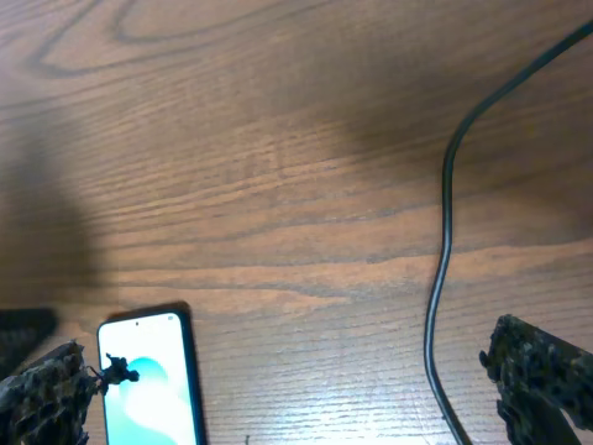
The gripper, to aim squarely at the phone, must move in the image down.
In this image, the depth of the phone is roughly 26.9 centimetres.
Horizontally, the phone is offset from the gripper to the left.
